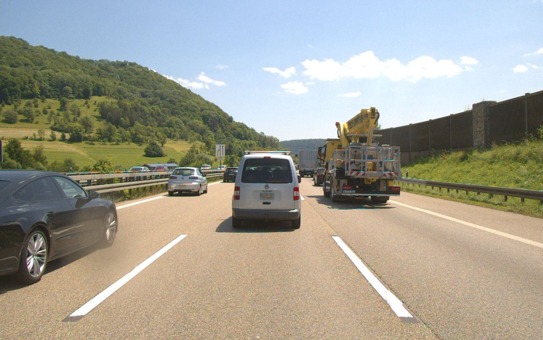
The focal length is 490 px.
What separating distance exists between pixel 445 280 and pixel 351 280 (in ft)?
4.29

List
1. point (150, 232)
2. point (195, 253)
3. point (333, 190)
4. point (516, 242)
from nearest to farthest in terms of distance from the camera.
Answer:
1. point (195, 253)
2. point (516, 242)
3. point (150, 232)
4. point (333, 190)

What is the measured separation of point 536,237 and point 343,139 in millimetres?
14321

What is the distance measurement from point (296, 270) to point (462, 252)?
3515 millimetres

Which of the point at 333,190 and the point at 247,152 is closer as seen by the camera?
the point at 247,152

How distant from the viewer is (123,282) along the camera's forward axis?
21.4 ft

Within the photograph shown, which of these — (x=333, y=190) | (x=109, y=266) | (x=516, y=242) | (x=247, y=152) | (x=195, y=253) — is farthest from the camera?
(x=333, y=190)

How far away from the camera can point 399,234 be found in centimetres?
1116

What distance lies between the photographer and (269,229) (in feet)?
40.0

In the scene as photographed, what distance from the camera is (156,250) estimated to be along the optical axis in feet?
29.3

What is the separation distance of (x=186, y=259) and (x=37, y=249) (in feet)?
7.90

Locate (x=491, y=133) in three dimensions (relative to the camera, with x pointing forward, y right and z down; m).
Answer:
(35.12, 15.90, -2.50)

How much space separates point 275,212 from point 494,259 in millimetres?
5008

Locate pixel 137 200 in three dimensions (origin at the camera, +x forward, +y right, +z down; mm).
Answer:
(21752, -5853, 1270)

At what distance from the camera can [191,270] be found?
7.32 meters

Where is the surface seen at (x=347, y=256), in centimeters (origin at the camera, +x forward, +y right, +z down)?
(832, 128, 140)

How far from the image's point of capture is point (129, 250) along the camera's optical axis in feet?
29.6

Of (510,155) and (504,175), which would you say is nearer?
(504,175)

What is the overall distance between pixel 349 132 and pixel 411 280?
61.4 feet

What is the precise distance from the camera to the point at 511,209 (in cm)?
1754

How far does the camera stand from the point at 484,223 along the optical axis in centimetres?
1340

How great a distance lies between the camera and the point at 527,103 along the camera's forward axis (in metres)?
30.1
